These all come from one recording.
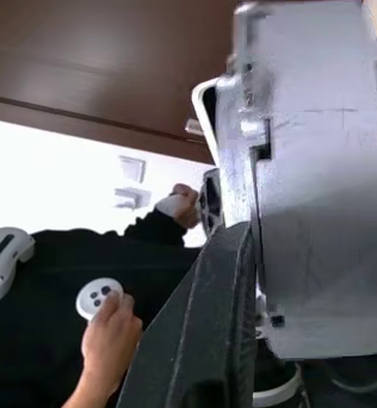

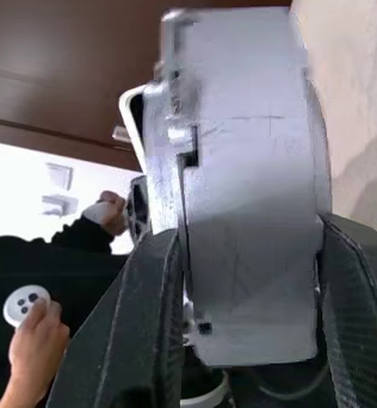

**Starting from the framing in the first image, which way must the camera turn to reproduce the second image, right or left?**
right

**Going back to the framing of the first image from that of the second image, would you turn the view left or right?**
left

